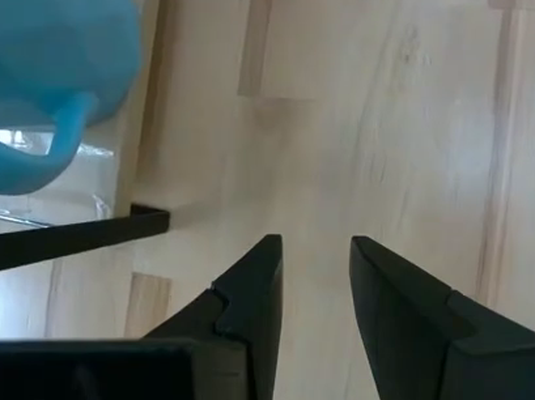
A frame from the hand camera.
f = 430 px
How far off is the light blue mug from whoever took this picture? Round it. Tell me briefly.
Answer: Close to 11 cm.
What lateral correction lines the TCP up with the light blue mug? Round it. Answer in a sentence.
Answer: My estimate is 8 cm left.
